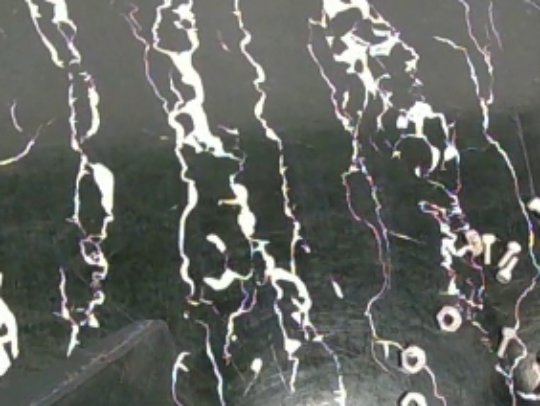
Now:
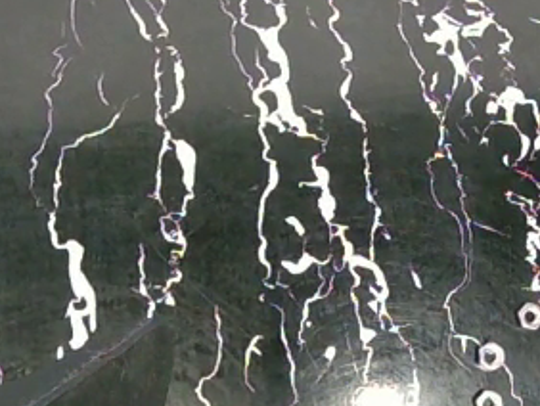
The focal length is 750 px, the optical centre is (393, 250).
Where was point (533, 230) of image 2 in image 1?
[447, 237]
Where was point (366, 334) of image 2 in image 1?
[291, 344]
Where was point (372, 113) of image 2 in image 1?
[287, 132]
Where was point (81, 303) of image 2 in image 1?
[1, 330]
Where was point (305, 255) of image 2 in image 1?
[227, 271]
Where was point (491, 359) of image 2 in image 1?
[413, 361]
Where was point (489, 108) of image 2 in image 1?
[399, 122]
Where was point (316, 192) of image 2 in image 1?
[236, 209]
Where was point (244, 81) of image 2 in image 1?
[159, 104]
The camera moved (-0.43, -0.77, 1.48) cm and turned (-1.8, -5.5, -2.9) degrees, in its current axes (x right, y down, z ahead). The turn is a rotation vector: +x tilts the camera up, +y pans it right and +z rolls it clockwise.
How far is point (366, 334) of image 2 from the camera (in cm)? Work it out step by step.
In image 1: (291, 344)
Lens distortion: small
With the camera's turn undone = (291, 344) rotated by (1.8, 5.5, 2.9) degrees = (360, 316)
Parallax in y = 316 - 334 = -18 px
Pixels from centre = 316 - 250 = 66 px
Depth = (focal length · move down - pixels from centre · move ahead) / parallax = (750 · (-0.77) - 66 · 1.48) / (-18) = (-577.5 - 97.68) / (-18) = -675.18 / (-18) = 37.5 cm
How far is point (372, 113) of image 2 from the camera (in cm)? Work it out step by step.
In image 1: (287, 132)
Lens distortion: small
With the camera's turn undone = (287, 132) rotated by (1.8, 5.5, 2.9) degrees = (366, 105)
Parallax in y = 105 - 113 = -8 px, too small to triangulate
Depth ≈ 40.5 cm
